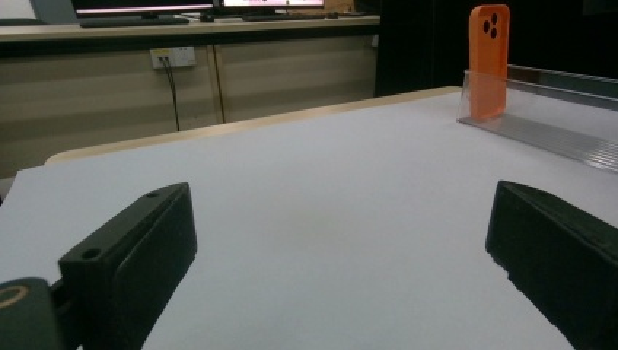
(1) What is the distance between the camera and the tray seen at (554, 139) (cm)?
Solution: About 37.0 cm.
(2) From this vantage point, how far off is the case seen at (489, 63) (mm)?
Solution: About 449 mm.
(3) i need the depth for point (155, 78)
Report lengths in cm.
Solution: About 130.0 cm.
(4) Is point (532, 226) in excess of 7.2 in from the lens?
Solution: No.
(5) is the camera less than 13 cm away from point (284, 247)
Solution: No.
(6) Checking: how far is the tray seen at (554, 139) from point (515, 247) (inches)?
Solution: About 14.7 in.
